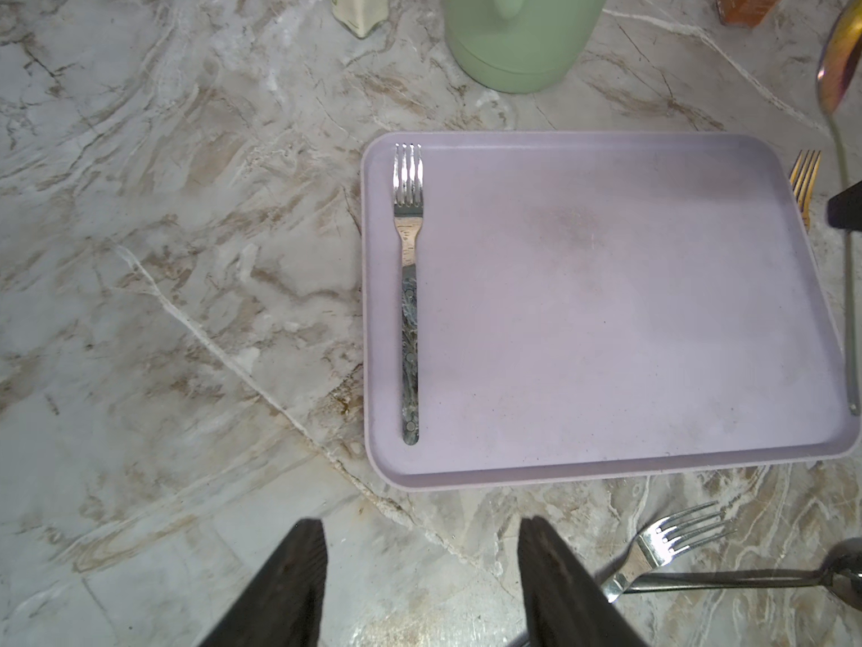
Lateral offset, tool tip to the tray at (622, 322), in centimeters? Right by 15.7 centimeters
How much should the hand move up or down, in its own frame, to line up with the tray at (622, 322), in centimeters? Down by 5.2 centimeters
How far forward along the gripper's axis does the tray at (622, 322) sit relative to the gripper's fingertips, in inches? 8.1 inches
